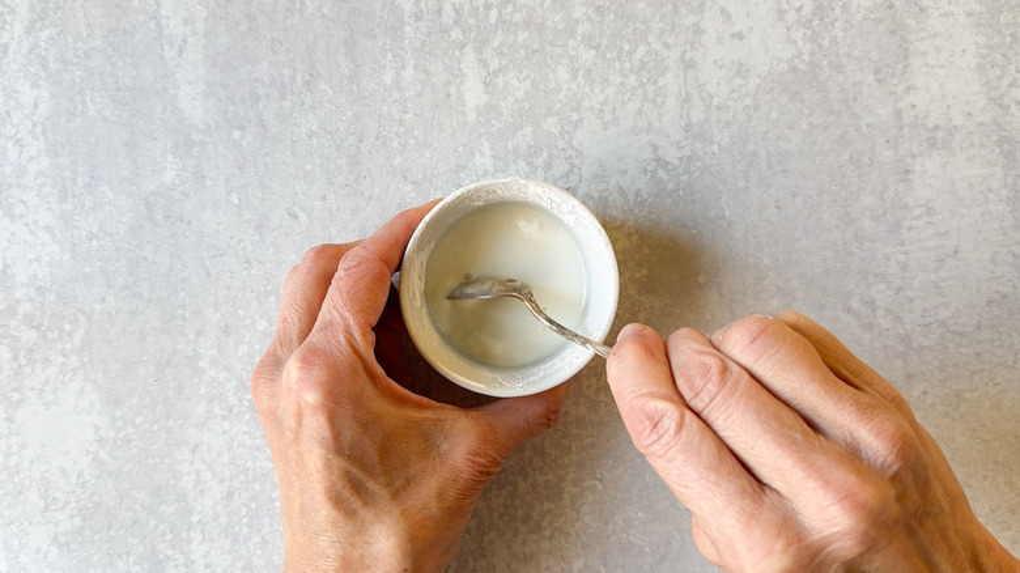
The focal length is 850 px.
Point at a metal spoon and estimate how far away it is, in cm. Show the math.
Pixel: (528, 301)
Edge pixels: (467, 280), (608, 348)
Size in pixels = √((608 − 467)² + (348 − 280)²) = 157 px
Physical size ≈ 5.4 cm
Distance from the camera = focal length × physical size ÷ size in pixels = 850 × 5.4 ÷ 157 = 29.2 cm
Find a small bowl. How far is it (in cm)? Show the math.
Pixel: (587, 312)
Edge pixels: (423, 356), (598, 223)
Size in pixels = √((598 − 423)² + (356 − 223)²) = 220 px
Physical size ≈ 7.6 cm
Distance from the camera = focal length × physical size ÷ size in pixels = 850 × 7.6 ÷ 220 = 29.4 cm
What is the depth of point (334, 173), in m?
0.341
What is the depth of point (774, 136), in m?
0.331
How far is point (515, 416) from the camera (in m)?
0.303
